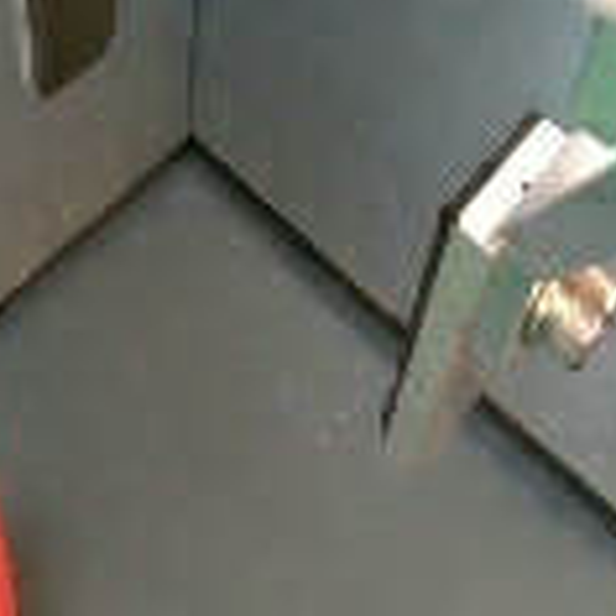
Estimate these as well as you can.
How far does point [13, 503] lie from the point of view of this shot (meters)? 0.307 m
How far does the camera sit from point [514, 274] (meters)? 0.119 m
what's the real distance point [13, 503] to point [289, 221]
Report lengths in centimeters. 16.2 cm
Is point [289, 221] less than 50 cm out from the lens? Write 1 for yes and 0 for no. 1
